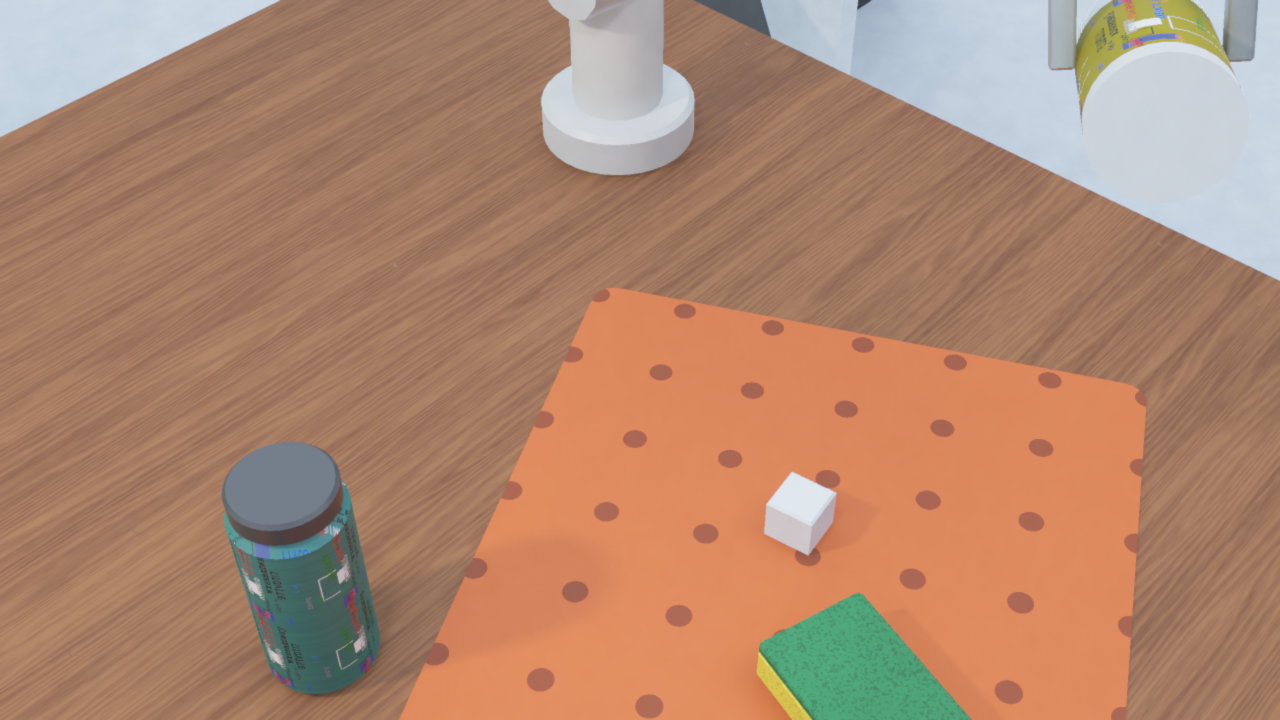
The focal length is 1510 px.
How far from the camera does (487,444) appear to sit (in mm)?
917

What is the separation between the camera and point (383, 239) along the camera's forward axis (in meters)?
1.05

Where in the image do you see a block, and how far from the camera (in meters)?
(800, 513), 0.838 meters

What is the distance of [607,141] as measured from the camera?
1.08 metres

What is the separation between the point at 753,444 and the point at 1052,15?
1.065 feet

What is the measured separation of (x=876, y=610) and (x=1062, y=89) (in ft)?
7.14

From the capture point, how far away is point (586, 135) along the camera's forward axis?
1.08 metres

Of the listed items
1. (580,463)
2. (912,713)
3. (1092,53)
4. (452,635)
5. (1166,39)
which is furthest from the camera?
(580,463)

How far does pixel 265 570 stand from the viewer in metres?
0.71

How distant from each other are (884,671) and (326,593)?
28.2 cm

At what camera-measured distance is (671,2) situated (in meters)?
1.27

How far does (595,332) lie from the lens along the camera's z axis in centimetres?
98.5

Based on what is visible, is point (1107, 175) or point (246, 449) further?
point (246, 449)

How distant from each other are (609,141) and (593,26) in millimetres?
84

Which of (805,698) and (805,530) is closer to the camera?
(805,698)

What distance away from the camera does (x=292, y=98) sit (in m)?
1.18

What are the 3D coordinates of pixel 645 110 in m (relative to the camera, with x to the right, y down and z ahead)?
(0.004, -0.182, 1.097)

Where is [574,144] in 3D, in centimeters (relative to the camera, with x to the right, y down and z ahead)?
(-4.7, -15.6, 109.2)
